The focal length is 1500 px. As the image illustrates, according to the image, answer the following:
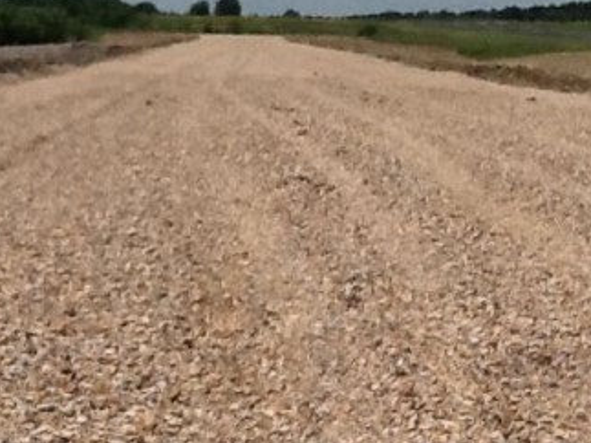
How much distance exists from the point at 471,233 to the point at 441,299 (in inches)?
92.0

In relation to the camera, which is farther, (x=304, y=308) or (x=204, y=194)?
(x=204, y=194)

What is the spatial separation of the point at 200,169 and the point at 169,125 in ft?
18.7

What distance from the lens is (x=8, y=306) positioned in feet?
34.1

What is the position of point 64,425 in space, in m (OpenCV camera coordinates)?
(-1.24, 1.09, 8.09)

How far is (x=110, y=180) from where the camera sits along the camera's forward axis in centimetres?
1608

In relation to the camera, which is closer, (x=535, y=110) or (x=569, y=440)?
(x=569, y=440)

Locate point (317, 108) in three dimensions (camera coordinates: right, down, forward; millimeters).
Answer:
(372, -1910, 25397)

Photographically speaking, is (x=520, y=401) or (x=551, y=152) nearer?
(x=520, y=401)

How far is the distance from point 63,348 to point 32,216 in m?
4.41

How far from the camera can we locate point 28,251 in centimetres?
1215

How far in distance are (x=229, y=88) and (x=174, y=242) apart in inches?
759

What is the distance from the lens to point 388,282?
436 inches

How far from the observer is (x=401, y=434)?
798 centimetres

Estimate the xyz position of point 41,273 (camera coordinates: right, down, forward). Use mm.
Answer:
(-1926, 394, 11366)

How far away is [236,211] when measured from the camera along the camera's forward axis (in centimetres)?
1409

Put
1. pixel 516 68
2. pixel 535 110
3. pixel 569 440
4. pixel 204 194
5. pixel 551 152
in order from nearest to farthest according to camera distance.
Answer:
pixel 569 440 → pixel 204 194 → pixel 551 152 → pixel 535 110 → pixel 516 68

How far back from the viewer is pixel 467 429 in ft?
26.3

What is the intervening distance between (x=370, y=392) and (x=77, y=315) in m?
2.49

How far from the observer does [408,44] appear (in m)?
72.9

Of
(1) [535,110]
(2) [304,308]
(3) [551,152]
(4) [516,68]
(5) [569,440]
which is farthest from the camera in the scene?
(4) [516,68]

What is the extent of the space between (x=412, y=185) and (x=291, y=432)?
24.9 ft

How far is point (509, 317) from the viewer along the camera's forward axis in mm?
10045
